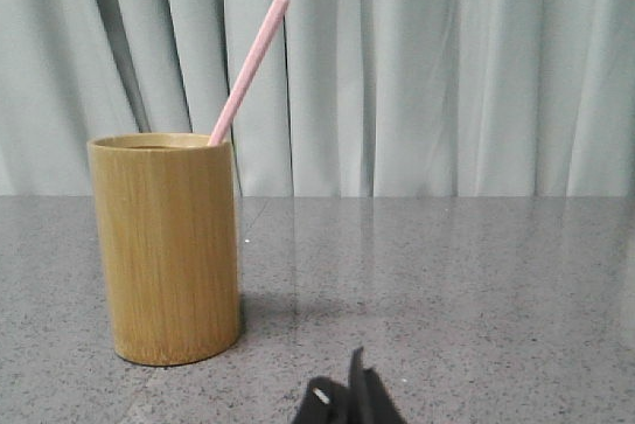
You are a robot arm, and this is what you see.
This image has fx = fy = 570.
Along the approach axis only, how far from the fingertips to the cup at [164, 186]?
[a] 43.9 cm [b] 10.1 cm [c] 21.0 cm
c

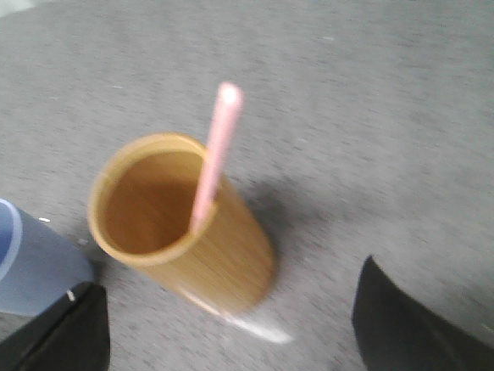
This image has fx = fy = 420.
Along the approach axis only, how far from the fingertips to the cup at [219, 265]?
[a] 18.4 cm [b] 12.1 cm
b

